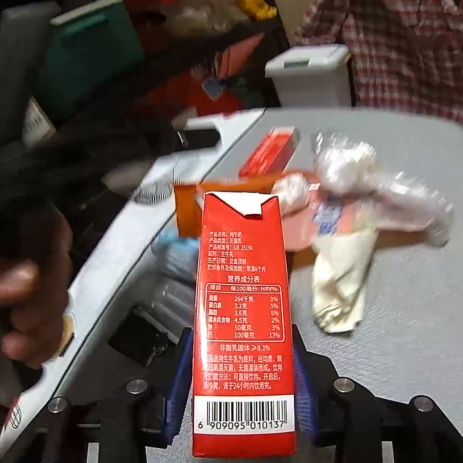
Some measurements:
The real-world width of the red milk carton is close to 3.6 cm.
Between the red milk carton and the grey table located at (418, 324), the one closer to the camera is the red milk carton.
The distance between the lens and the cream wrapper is 17.2 cm.
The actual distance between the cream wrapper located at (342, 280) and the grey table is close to 6.9 cm.
